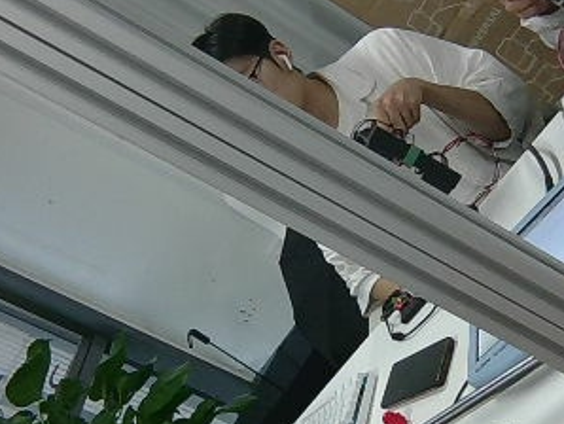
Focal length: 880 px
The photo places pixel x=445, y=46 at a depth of 65.3 inches.
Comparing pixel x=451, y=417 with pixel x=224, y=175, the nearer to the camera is pixel x=224, y=175.
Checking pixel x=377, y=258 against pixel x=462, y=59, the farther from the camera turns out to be pixel x=462, y=59.
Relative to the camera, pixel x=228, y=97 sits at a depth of 19.9 inches.
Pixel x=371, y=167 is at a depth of 20.6 inches.
